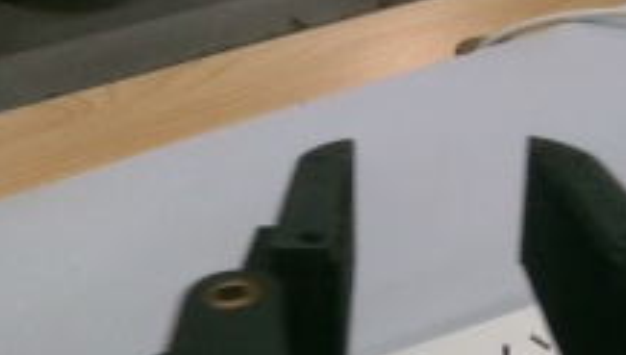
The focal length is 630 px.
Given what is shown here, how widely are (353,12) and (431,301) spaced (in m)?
1.464

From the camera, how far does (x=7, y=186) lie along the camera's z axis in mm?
354

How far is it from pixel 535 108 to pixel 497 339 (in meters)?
0.175

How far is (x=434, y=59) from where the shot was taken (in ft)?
1.377

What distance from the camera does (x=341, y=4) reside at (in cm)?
169.0

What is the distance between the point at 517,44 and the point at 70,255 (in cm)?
28.5

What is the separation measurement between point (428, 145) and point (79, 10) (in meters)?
1.603

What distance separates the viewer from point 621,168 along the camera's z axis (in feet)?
1.018

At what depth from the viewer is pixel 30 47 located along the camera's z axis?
1.603 metres

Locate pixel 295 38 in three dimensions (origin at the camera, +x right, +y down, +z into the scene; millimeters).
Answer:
(-11, -98, 443)

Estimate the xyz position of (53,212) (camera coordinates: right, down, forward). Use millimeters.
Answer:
(-122, 16, 311)

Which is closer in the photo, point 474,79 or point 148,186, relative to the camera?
point 148,186

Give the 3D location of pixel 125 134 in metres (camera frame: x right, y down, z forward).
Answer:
(-0.109, -0.026, 0.380)

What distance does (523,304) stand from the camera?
25.9 cm

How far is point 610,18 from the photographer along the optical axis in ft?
1.334

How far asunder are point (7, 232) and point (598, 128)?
304 millimetres

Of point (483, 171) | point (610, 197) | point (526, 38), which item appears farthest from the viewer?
point (526, 38)

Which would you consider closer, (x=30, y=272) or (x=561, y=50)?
(x=30, y=272)

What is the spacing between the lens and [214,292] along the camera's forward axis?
71 millimetres

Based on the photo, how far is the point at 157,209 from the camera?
0.308 meters

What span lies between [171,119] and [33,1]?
5.247ft

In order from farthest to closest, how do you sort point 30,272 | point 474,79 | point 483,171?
point 474,79
point 483,171
point 30,272

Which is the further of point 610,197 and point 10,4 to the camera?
point 10,4
